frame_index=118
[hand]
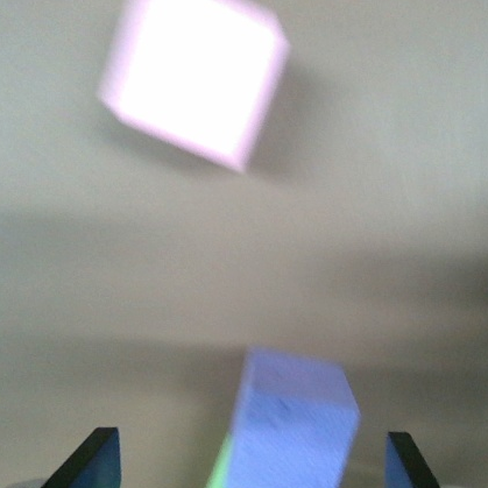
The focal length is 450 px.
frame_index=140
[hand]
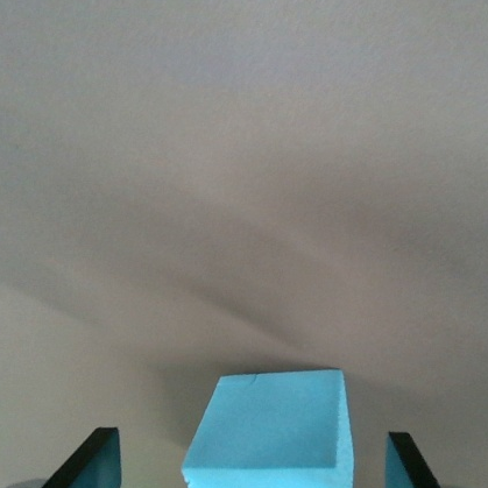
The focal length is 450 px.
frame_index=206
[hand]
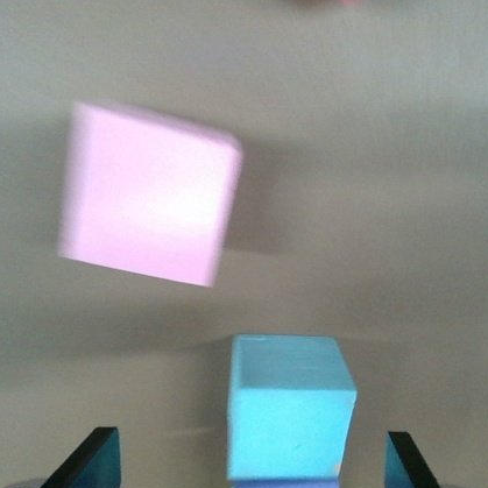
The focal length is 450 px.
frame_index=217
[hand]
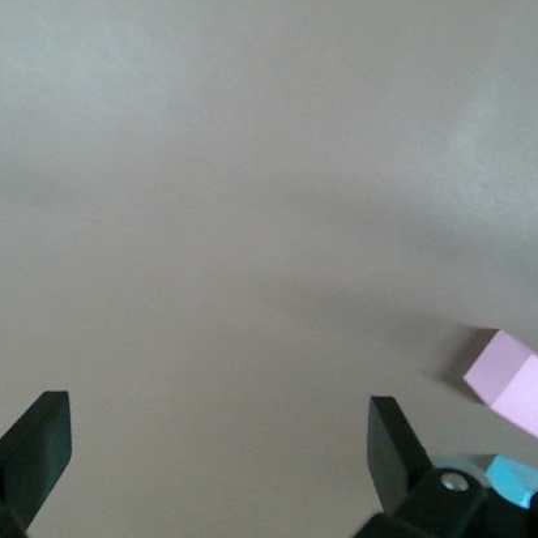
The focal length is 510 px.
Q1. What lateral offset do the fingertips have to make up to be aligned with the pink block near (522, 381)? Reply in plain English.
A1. Compared with the fingertips, the pink block near (522, 381) sits off to the side by 253 millimetres to the right.

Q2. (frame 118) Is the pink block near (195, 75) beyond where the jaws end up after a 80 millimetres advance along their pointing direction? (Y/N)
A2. N

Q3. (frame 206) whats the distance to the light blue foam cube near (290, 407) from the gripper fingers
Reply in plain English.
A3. Distance from the claw tips to the light blue foam cube near (290, 407) is estimated at 58 millimetres.

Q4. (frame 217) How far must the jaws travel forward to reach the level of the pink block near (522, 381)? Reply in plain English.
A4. Along where the gripper points, the separation between its tips and the pink block near (522, 381) is 280 millimetres.

